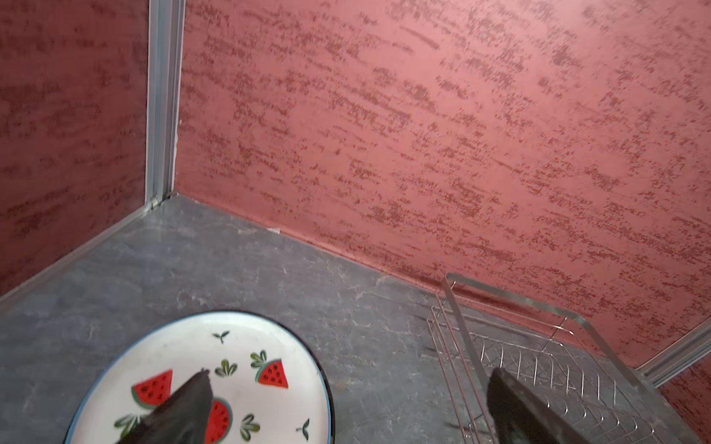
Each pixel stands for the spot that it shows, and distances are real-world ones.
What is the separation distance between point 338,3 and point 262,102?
185 millimetres

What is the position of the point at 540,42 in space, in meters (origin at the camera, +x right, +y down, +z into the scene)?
(0.267, -0.243, 0.414)

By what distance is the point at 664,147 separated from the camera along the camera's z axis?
1.542 feet

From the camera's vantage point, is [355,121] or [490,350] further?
[490,350]

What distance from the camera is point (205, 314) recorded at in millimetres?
314

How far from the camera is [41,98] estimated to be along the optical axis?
29.8cm

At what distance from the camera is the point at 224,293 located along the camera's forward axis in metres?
0.40

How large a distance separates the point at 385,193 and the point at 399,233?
9.0cm

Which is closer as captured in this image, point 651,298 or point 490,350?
point 490,350

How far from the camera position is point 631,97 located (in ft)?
1.44

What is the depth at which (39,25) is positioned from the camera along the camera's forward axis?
0.28 meters

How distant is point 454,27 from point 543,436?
1.561ft

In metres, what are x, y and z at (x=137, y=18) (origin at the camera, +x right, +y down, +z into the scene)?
(-0.304, -0.266, 0.385)

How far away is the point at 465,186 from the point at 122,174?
59.4cm

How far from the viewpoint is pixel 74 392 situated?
24.6 cm

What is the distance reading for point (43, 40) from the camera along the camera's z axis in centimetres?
28.3

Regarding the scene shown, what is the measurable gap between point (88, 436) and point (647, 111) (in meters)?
0.76

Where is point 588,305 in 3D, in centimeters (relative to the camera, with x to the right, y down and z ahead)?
(52.1, 17.6, 63.2)

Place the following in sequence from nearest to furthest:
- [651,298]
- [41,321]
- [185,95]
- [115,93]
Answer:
[41,321] → [115,93] → [185,95] → [651,298]

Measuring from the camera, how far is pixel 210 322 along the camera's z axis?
0.32 metres

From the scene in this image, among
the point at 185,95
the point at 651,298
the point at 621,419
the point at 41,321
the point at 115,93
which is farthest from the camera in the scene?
the point at 651,298

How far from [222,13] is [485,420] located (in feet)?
2.22

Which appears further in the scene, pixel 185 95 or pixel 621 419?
pixel 621 419
